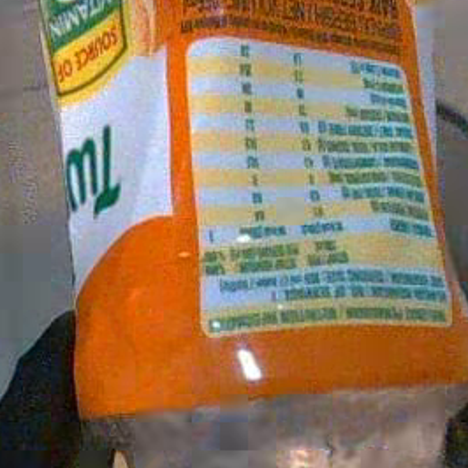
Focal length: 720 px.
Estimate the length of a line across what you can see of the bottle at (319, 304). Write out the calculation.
Real size ≈ 4.0 cm
Edges: (78, 322), (459, 294)
Size in pixels = √((459 − 78)² + (322 − 294)²) = 382 px
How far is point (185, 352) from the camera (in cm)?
6.6
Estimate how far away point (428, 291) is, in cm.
7.3
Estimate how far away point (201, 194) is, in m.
0.07
